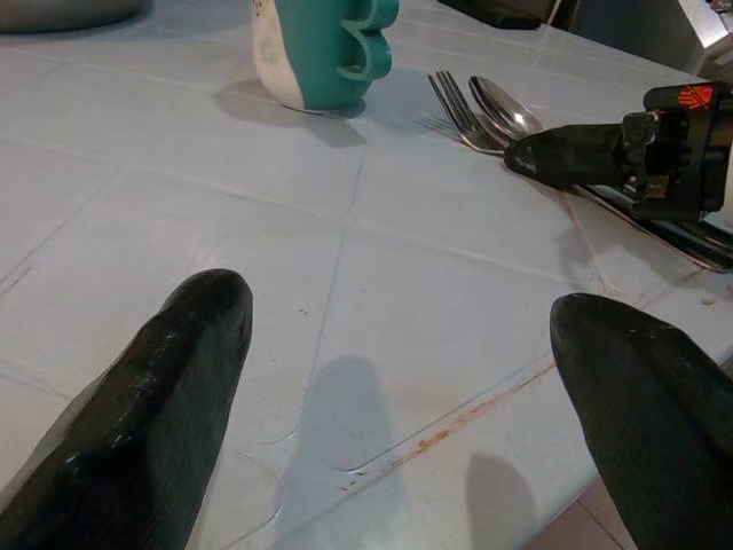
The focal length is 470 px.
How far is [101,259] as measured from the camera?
0.559ft

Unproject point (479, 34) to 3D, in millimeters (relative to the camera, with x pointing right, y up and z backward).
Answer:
(123, 268, -521)

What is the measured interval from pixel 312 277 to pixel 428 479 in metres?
0.084

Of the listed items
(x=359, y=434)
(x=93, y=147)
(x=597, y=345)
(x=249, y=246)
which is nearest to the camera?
(x=597, y=345)

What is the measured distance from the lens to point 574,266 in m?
0.201

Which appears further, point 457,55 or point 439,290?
point 457,55

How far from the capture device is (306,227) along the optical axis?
19.9cm

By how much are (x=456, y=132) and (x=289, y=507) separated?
0.243 meters

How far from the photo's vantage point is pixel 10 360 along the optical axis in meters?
0.135

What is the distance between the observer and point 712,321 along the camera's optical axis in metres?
0.185

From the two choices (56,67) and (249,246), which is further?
(56,67)

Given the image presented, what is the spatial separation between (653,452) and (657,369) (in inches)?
0.48

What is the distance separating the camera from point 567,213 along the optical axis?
23.4 centimetres

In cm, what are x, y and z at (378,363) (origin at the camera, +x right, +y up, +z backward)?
(0.3, -2.9, -14.9)

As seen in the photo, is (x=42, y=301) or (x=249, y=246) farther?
(x=249, y=246)

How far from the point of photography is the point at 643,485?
0.230ft

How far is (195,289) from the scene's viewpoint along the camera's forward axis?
0.283 ft

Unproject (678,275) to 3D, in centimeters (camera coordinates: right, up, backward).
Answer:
(13.6, -0.1, -20.4)

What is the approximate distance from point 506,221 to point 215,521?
0.173 m

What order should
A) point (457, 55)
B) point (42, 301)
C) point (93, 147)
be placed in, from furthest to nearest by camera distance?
point (457, 55) > point (93, 147) > point (42, 301)

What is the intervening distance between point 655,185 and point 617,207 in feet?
0.107

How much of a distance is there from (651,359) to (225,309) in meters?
0.071

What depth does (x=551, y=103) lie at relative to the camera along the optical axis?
36.2cm
